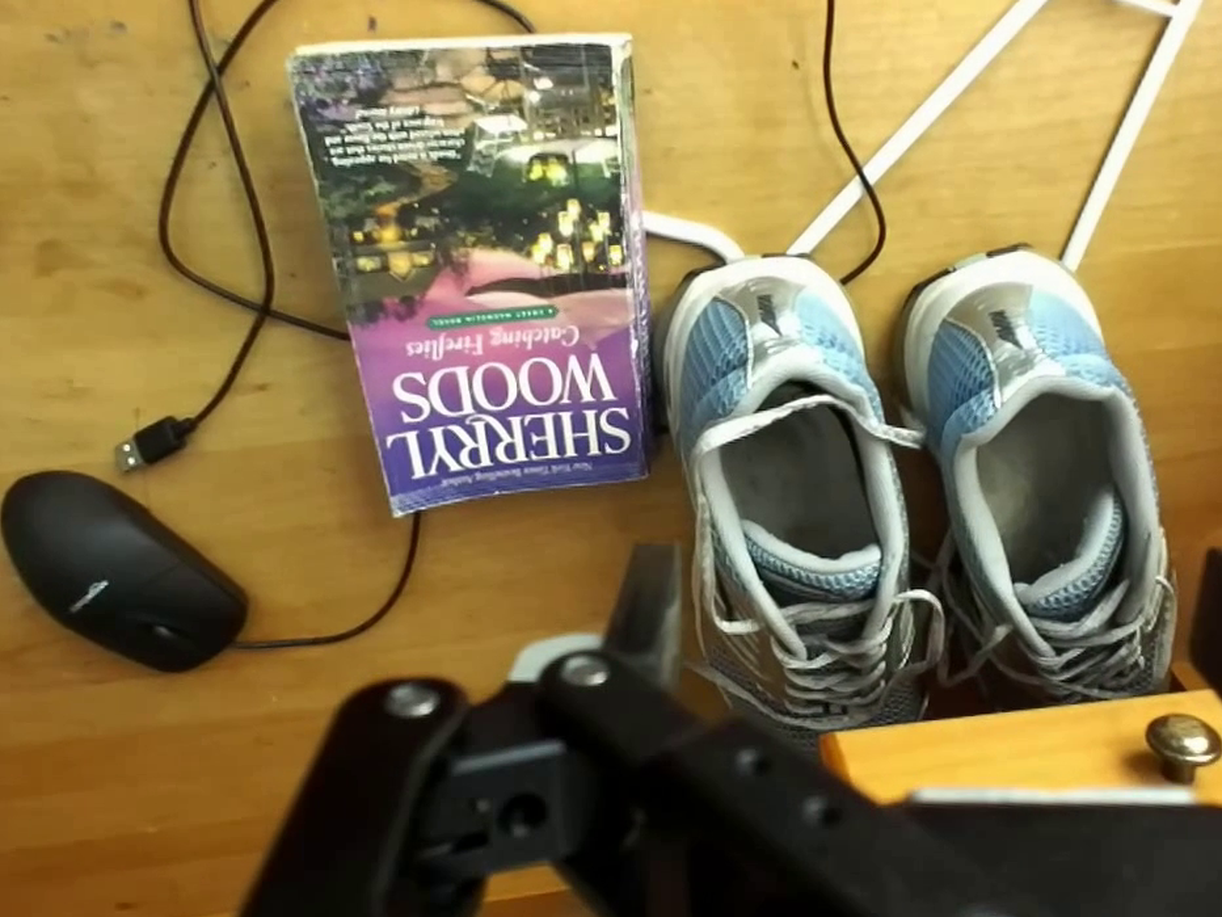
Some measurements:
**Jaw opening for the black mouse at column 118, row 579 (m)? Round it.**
0.06 m

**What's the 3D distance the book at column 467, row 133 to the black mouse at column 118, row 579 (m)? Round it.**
0.25 m

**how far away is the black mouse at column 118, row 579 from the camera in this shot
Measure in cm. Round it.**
41 cm

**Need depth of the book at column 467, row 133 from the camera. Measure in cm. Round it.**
33 cm

